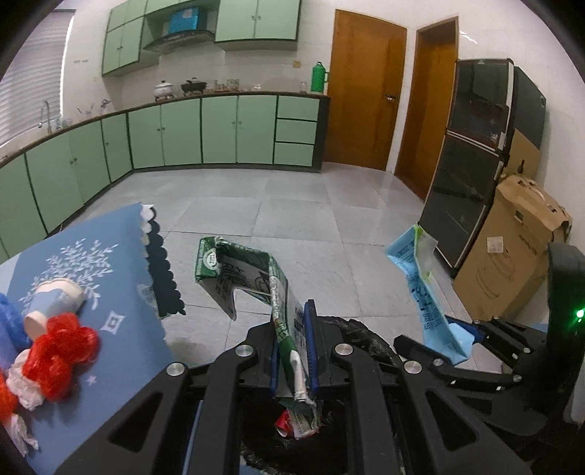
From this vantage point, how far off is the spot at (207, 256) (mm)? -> 99 millimeters
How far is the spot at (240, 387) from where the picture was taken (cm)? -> 6.0 centimeters
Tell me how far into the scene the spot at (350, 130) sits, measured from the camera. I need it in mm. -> 2351 millimeters
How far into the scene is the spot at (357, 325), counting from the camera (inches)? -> 16.2 inches
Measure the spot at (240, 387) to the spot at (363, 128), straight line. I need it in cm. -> 276.5 centimeters
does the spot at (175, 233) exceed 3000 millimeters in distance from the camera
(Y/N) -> N
